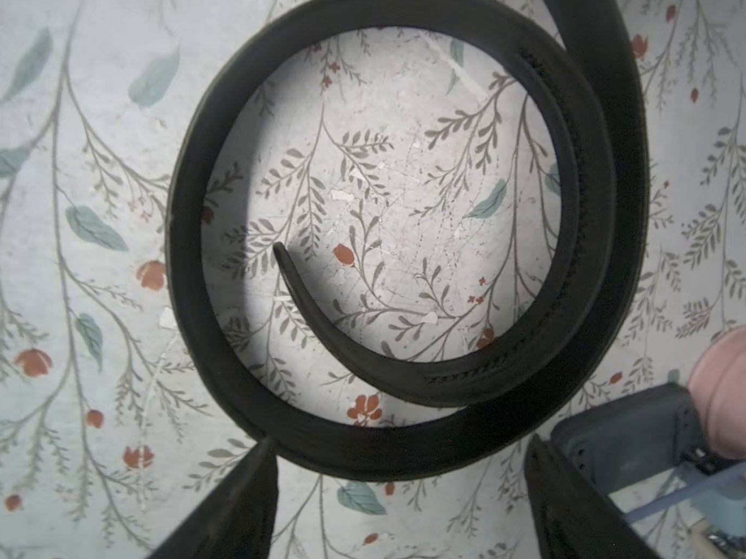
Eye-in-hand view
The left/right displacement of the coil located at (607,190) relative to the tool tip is 0.093 m right.
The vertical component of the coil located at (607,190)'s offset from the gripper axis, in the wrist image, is 0.036 m up.
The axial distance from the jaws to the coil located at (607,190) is 0.105 m.
